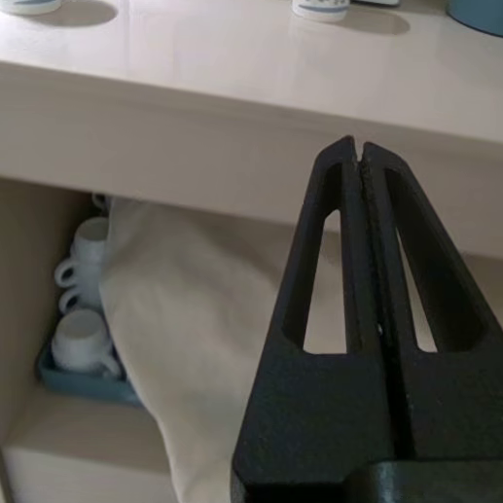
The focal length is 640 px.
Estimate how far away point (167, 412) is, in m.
0.723
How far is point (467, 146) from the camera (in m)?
0.443
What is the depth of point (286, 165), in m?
0.471
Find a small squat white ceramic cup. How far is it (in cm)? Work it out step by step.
Pixel: (81, 347)
Opposite edges: (84, 373), (93, 310)
Span in the image = sqrt((93 - 84)^2 + (373 - 310)^2) = 64 px
Physical span ≈ 7.6 cm
Distance = focal length * physical span / span in the image = 640 * 7.6 / 64 = 76.0 cm
